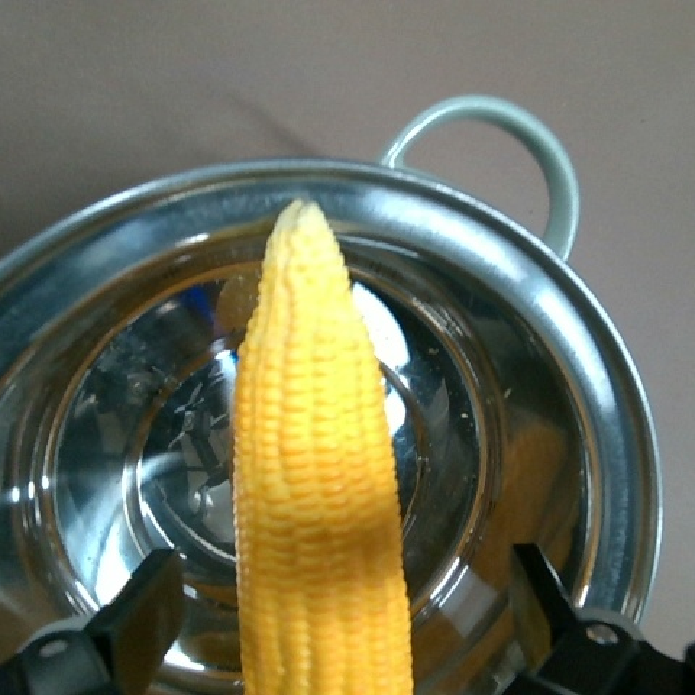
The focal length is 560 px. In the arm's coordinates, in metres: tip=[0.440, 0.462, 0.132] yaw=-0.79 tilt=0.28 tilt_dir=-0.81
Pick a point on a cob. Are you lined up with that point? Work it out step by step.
Cob: pixel (348, 581)
Spot straight below the gripper: (348, 553)
Gap right in the picture: about -0.004 m
Gap up in the picture: about -0.001 m
Picture right, in the arm's axes = (cos(yaw), sin(yaw)) = (cos(-0.79), sin(-0.79)) = (0.704, -0.710)
Picture up, in the arm's axes = (-sin(yaw), cos(yaw)) = (0.710, 0.704)
Move = gap right * picture right + gap up * picture up = -0.004 * (0.704, -0.710) + (-0.001) * (0.710, 0.704) = (-0.004, 0.002) m
Target = tip + move = (0.440, 0.462) + (-0.004, 0.002) = (0.436, 0.464) m
Length of the move = sqrt((-0.004)^2 + 0.002^2) = 0.004 m
Lined up (within 0.02 m)? 0.004 < 0.02, so yes
